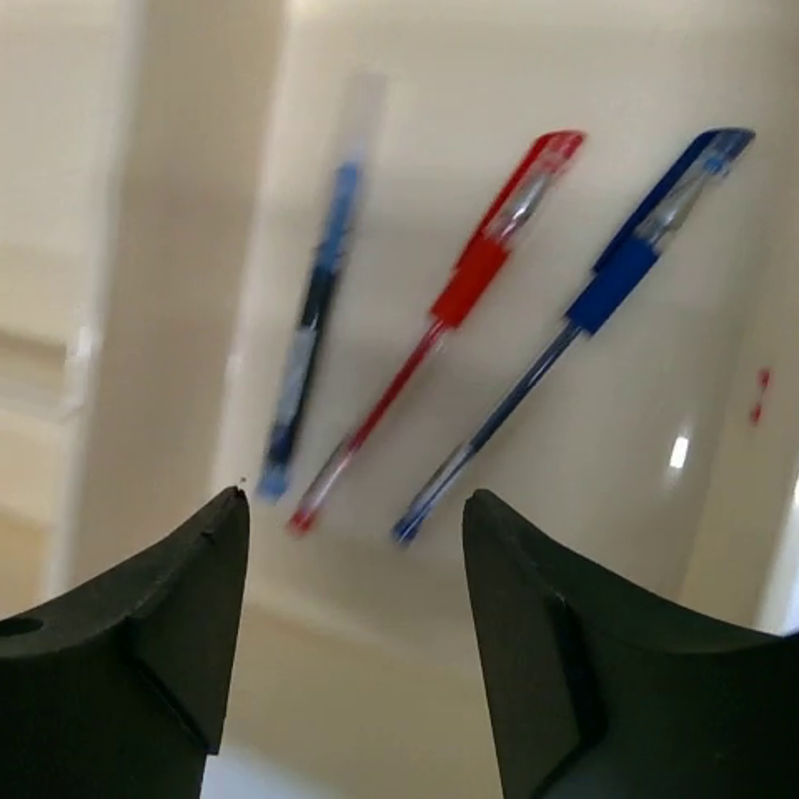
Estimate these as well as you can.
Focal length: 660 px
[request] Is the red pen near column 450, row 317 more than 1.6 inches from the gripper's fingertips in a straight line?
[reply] Yes.
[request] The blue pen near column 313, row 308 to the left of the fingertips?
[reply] Yes.
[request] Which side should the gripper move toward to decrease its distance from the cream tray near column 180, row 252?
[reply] Left.
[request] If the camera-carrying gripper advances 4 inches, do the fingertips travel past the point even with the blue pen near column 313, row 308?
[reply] Yes.
